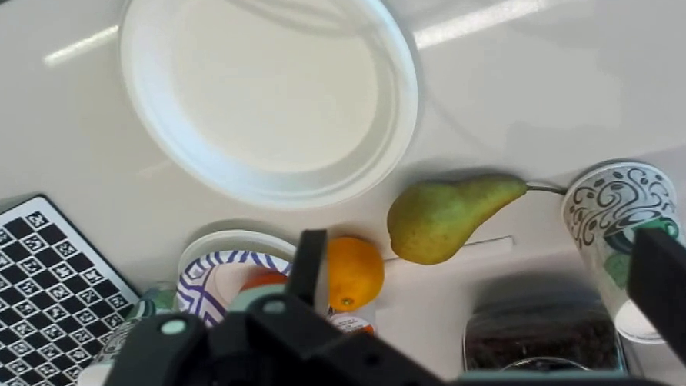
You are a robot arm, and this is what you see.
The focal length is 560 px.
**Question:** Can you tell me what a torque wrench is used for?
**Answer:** A torque wrench is used to tighten a bolt or nut to a specific torque.

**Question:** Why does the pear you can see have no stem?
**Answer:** The pear does have a stem, a long thin one sticking out of its narrow end.

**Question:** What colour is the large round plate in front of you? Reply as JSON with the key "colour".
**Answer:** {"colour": "white"}

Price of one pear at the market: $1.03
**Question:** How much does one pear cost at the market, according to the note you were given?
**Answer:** One pear costs $1.03 at the market.

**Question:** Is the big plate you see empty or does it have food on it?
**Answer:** It's empty

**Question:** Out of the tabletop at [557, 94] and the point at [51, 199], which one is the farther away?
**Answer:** That's the point at [51, 199].

